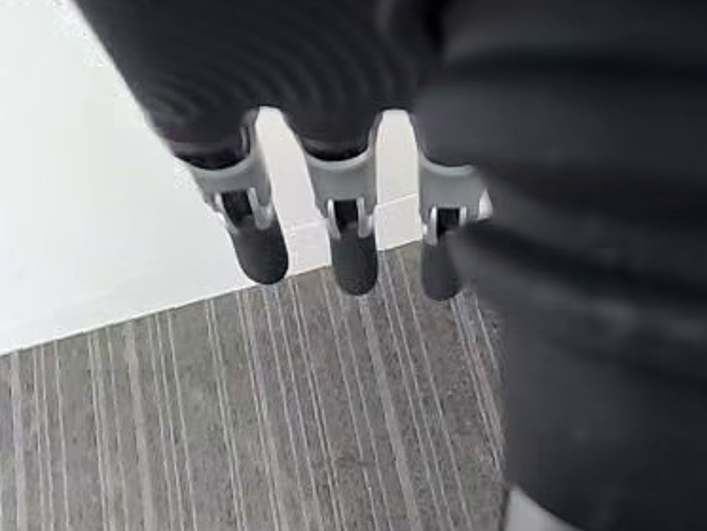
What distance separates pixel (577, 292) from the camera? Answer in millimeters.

The camera is 58 mm from pixel (577, 292).

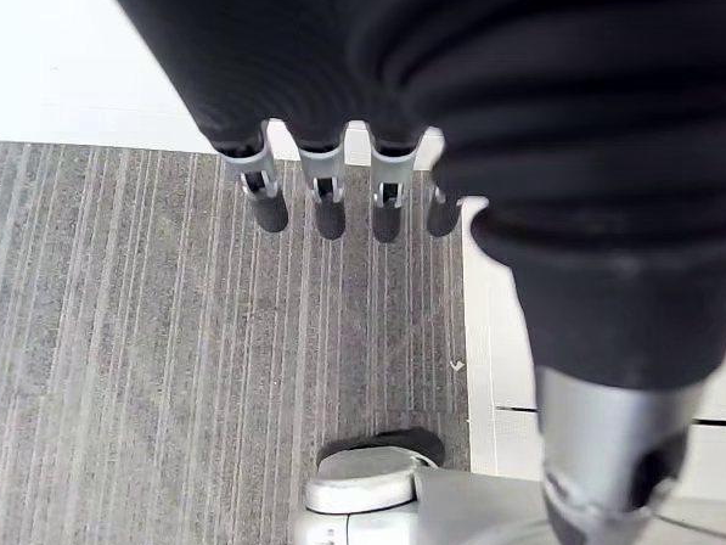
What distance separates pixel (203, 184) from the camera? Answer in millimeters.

The camera is 653 mm from pixel (203, 184).

